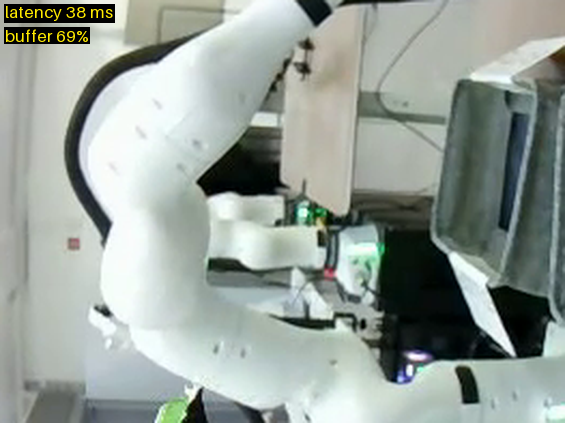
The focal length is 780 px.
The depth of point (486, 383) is 0.96 meters.
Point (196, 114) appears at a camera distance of 0.67 meters.
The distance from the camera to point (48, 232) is 5.60 meters.
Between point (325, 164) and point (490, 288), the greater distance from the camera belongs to point (325, 164).
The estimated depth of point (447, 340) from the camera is 2.22 meters.
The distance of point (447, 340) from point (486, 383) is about 1.29 meters.
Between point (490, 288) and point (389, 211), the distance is 1.56 meters.
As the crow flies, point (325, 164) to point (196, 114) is 1.58 meters.
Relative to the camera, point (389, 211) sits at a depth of 2.38 meters.
